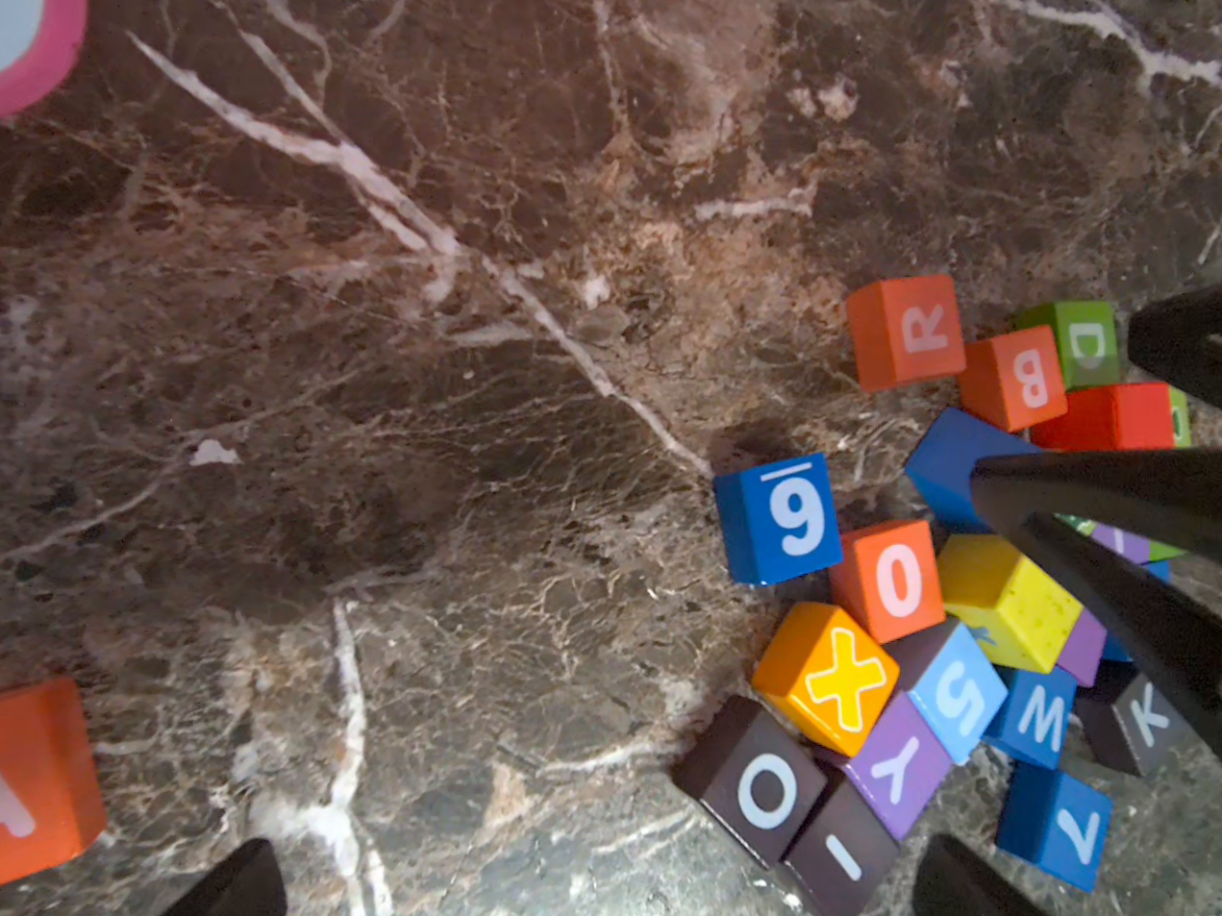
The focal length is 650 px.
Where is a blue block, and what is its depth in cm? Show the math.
Location: (1057, 816)
Edge pixels: (1004, 811), (1106, 840)
Size in pixels = √((1106 - 1004)² + (840 - 811)²) = 106 px
Actual size ≈ 3.4 cm
Depth = focal length × actual size / size in pixels = 650 × 3.4 / 106 = 20.8 cm
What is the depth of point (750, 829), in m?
0.169
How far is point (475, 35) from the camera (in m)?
0.168
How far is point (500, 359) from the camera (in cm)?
16.7
